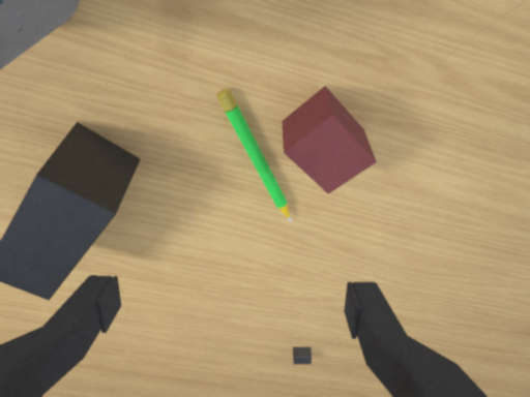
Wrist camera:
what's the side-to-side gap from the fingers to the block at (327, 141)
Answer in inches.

About 1.7 inches right, I think.

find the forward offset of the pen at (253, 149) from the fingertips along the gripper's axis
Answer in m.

Around 0.133 meters forward.

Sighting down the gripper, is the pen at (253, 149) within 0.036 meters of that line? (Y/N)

Y.

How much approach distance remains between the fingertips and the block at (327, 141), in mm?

About 99 millimeters along the axis.

